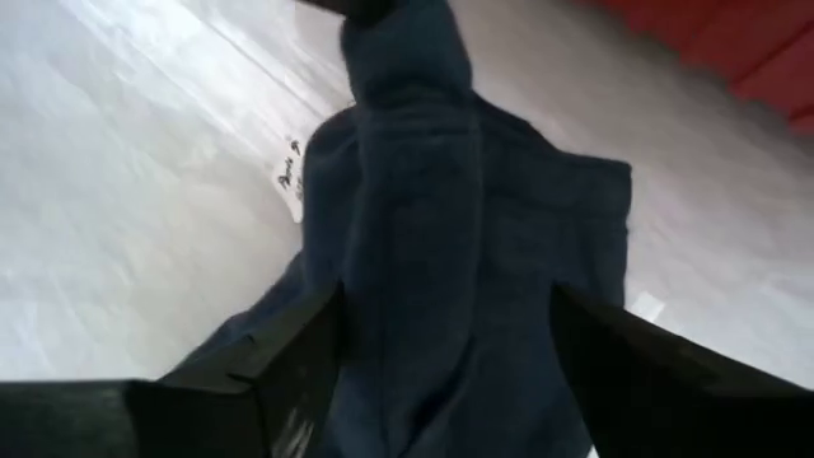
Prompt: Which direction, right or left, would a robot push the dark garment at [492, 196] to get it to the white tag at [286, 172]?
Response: Left

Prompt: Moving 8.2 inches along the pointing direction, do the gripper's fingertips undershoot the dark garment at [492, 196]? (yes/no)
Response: No

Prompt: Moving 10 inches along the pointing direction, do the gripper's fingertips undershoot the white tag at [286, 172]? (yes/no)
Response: No

